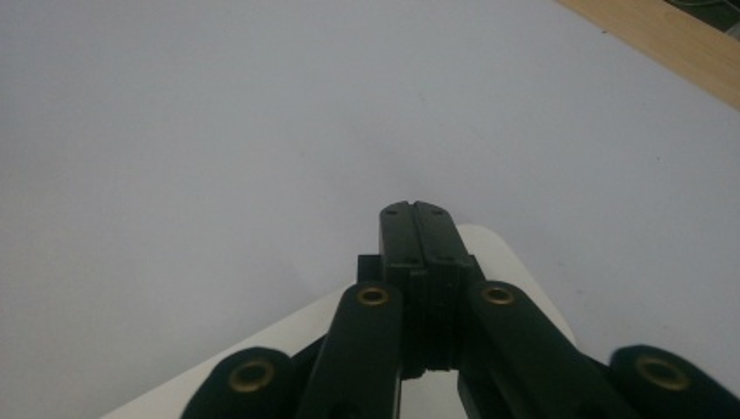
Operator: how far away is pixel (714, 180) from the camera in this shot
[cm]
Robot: 19.8 cm.
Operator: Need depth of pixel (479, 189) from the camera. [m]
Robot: 0.193 m.
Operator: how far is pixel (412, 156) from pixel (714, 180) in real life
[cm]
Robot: 15.9 cm.
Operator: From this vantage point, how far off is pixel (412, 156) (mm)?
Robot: 201 mm.
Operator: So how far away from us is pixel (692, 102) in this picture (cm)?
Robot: 22.2 cm.
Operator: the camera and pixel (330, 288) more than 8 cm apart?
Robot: Yes.
